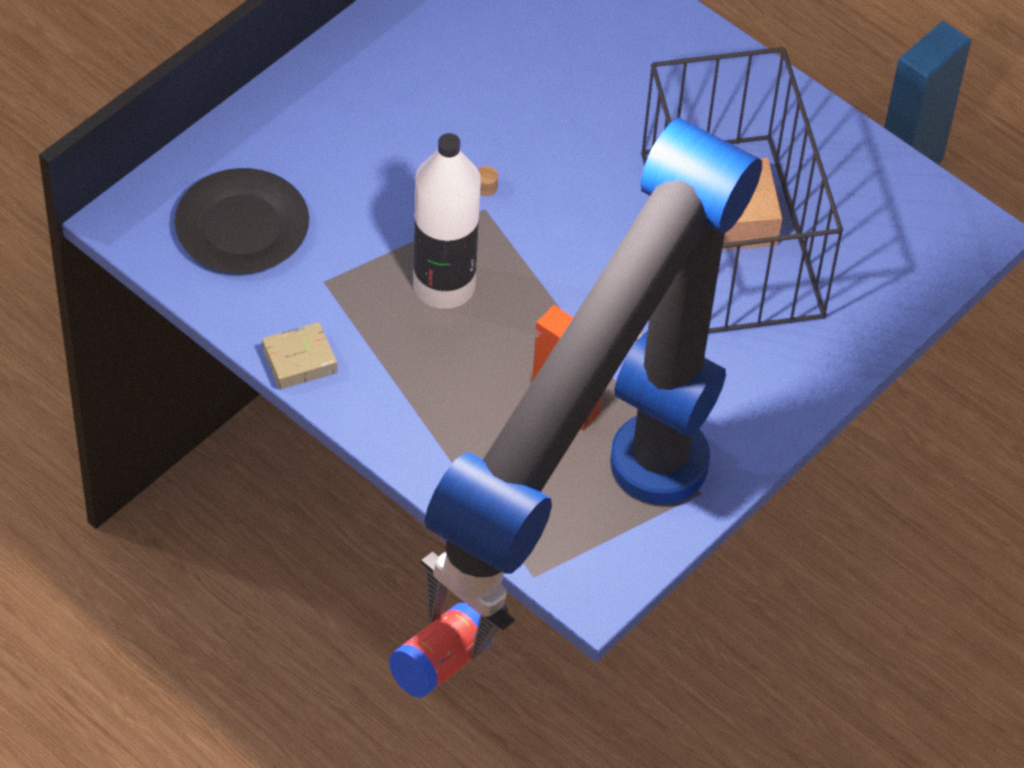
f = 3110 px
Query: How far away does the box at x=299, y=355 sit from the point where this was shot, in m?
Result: 4.26 m
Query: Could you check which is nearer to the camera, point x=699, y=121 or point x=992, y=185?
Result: point x=699, y=121
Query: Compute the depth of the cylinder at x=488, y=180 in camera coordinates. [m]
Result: 4.45 m
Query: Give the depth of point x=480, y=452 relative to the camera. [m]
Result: 4.21 m
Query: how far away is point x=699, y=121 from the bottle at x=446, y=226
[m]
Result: 0.55 m
